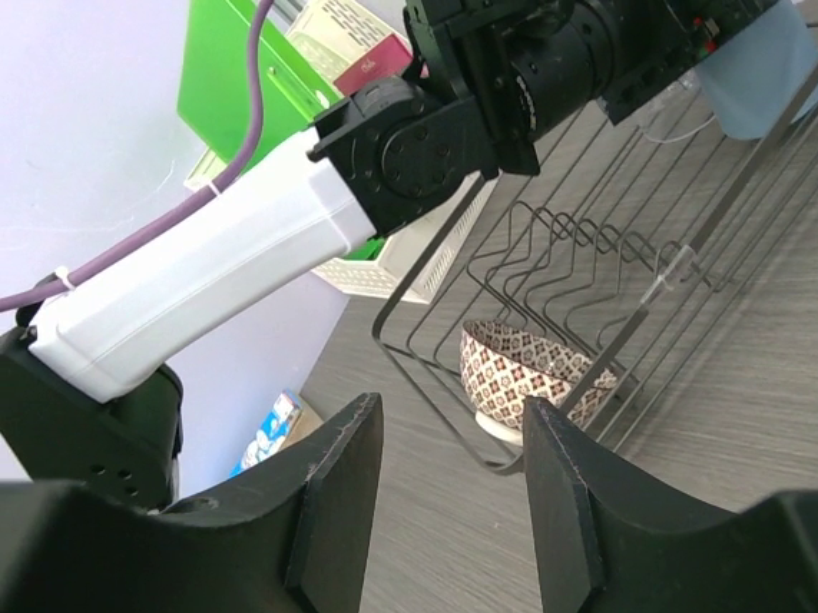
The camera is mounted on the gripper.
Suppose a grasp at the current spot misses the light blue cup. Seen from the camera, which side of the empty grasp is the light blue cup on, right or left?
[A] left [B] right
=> B
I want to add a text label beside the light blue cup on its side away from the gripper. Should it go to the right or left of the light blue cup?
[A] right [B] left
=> A
